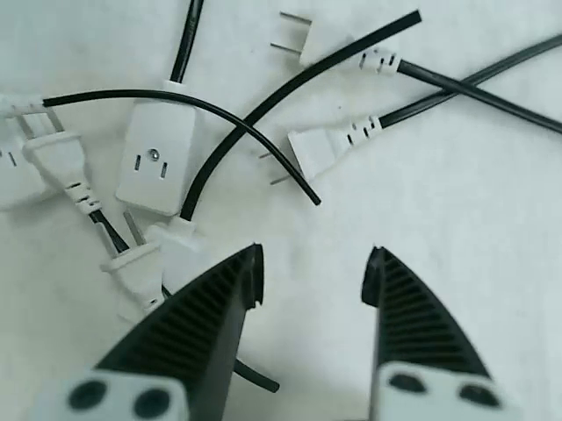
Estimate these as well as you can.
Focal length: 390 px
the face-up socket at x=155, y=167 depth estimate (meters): 0.166
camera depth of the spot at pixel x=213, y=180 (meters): 0.184
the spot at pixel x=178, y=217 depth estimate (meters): 0.174
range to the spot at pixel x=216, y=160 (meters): 0.173
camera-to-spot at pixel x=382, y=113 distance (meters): 0.171
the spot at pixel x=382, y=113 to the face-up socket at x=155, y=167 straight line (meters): 0.099
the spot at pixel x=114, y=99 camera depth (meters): 0.183
